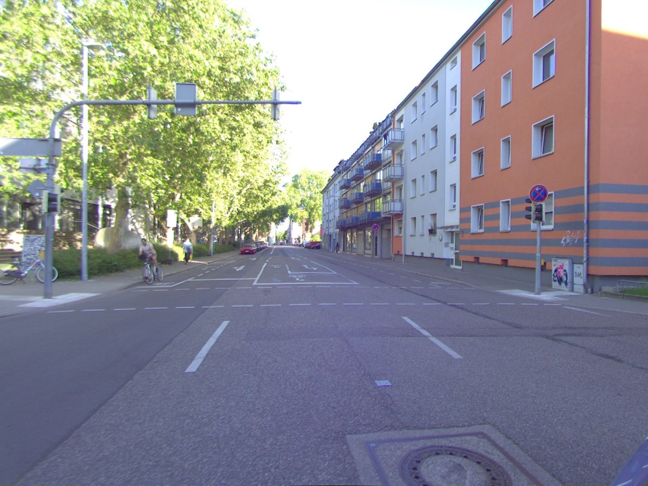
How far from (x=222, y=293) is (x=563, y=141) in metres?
12.8

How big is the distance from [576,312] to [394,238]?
25326mm

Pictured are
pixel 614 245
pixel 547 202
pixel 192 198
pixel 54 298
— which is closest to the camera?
pixel 54 298

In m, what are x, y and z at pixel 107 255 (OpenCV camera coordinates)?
(-9.72, 0.53, 18.39)

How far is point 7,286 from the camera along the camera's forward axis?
1315cm

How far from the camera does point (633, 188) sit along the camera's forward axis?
12.5m

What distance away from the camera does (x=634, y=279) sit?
1169 centimetres

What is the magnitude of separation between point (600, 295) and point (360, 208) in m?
38.3

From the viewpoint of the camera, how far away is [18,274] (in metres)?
13.8

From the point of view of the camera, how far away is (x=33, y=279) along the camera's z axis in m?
14.6

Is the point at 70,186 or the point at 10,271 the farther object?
the point at 70,186

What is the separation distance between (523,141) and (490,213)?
369 cm

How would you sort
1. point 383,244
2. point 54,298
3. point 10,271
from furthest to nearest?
1. point 383,244
2. point 10,271
3. point 54,298

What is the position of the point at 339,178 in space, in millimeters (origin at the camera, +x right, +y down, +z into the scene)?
(2569, -10135, 65220)

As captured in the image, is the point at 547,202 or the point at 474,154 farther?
the point at 474,154

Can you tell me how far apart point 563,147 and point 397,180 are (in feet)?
64.4

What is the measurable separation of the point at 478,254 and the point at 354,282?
7.99 m

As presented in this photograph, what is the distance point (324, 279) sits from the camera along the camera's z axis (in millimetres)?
16514

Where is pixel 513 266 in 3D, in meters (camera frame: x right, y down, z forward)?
(8.32, 0.99, 17.40)

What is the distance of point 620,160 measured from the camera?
1241cm

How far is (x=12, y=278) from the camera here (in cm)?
1480

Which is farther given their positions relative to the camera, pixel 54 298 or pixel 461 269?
pixel 461 269

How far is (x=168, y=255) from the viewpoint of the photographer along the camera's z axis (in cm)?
2661
